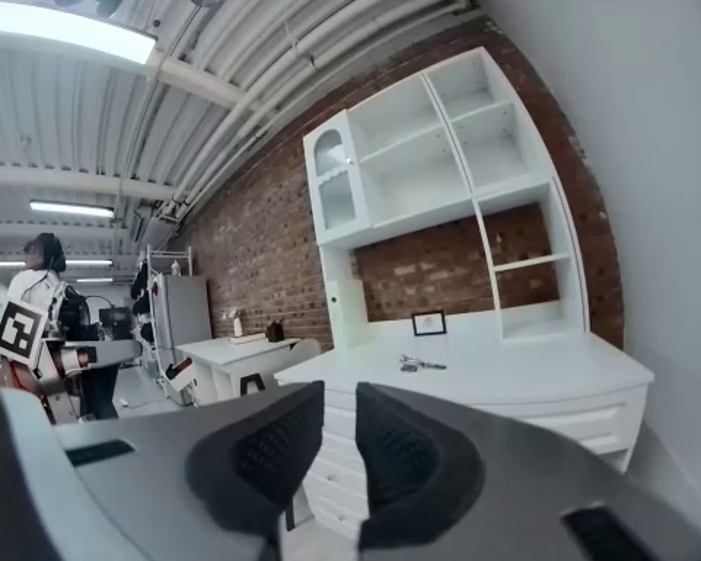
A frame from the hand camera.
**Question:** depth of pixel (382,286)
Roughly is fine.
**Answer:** 123 centimetres.

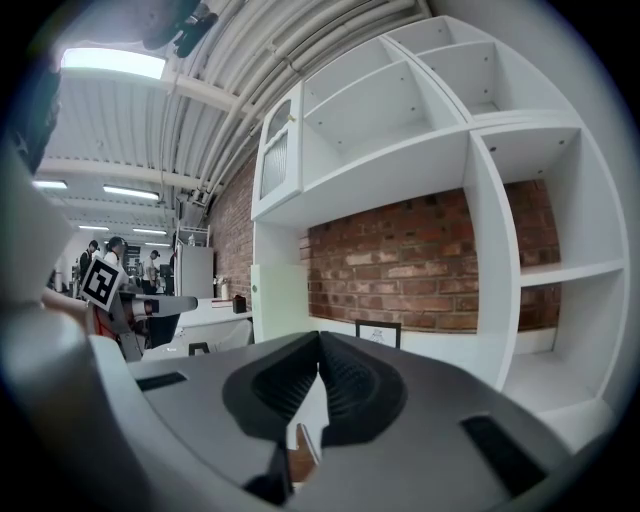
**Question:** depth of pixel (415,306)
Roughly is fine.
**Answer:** 46 centimetres.

